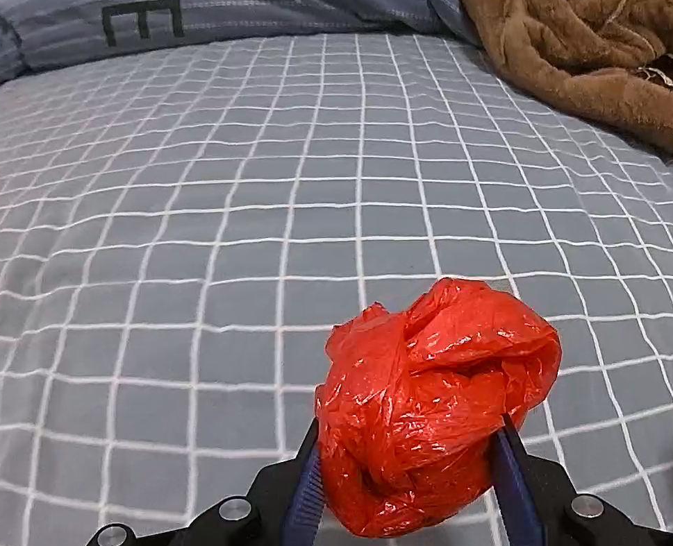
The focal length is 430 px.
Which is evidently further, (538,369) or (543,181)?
(543,181)

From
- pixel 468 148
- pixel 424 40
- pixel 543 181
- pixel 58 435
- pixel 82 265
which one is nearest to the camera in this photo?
pixel 58 435

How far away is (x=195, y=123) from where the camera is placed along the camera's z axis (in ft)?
1.388

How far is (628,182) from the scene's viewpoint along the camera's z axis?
374 mm

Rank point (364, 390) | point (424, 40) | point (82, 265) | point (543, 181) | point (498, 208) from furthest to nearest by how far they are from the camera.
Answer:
point (424, 40) → point (543, 181) → point (498, 208) → point (82, 265) → point (364, 390)

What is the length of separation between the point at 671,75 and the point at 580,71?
189 millimetres

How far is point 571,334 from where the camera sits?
23.8 centimetres

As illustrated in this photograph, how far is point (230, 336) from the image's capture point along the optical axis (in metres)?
0.241

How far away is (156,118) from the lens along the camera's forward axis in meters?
0.442

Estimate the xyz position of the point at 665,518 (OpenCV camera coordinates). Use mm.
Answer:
(175, 130, 151)

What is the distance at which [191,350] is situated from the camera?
0.766 ft

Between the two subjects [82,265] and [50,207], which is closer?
[82,265]

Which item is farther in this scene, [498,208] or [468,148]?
[468,148]

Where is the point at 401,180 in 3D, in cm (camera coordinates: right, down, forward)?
(5.2, -7.7, 34.5)

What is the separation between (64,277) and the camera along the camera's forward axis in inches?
10.69

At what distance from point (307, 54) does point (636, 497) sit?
63.7 cm

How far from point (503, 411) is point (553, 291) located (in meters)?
0.197

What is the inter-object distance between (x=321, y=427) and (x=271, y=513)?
2.9 centimetres

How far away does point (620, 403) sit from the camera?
20.5cm

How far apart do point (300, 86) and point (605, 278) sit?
1.318 ft

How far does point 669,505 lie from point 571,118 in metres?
0.485

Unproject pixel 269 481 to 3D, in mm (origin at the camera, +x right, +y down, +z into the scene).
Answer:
(-15, 42, 81)

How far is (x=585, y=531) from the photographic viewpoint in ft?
0.178
